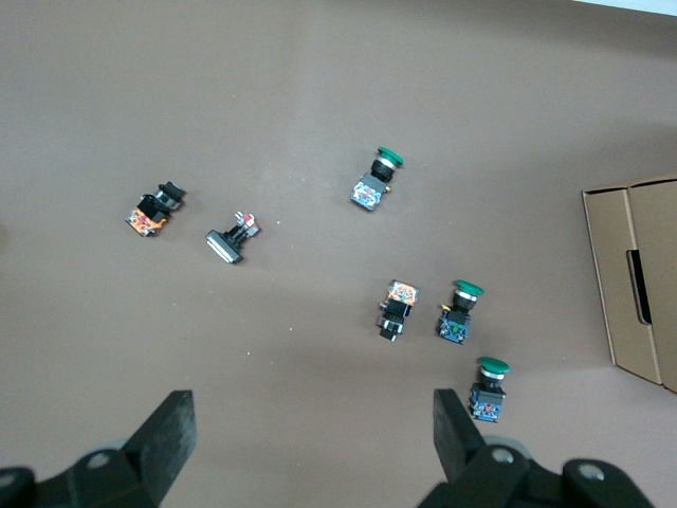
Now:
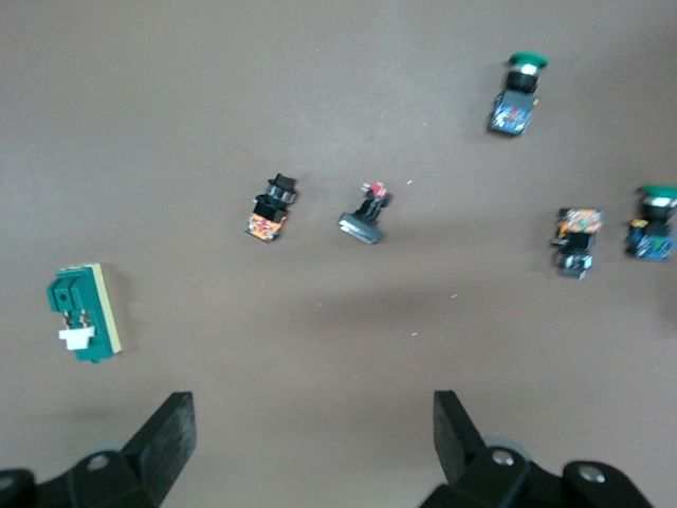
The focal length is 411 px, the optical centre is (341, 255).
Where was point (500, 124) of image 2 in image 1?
[357, 197]
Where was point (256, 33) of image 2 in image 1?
[190, 67]
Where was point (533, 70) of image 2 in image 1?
[391, 164]
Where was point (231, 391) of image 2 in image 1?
[68, 362]
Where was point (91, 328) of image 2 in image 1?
out of view
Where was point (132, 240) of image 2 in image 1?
[24, 199]
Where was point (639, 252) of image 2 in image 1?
[441, 331]
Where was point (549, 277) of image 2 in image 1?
[372, 334]
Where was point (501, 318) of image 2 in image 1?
[325, 359]
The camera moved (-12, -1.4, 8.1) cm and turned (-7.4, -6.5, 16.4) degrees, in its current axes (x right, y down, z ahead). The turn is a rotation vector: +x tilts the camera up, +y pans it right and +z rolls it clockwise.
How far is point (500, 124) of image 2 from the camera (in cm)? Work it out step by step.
Same point in image 1: (357, 197)
Lens distortion: small
Corrected for the turn = (357, 197) rotated by (7.4, 6.5, -16.4) degrees = (379, 132)
Disparity in x = 379 - 500 = -121 px
Pixels from centre = 379 - 341 = 38 px
Depth = (focal length * move right - pixels from centre * move ahead) / disparity = (411 * (-12) - 38 * 8.1) / (-121) = (-4932 - 307.8) / (-121) = -5239.8 / (-121) = 43.3 cm
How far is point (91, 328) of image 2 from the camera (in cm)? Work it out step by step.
Same point in image 1: out of view, so can't triangulate
Depth: about 49.4 cm
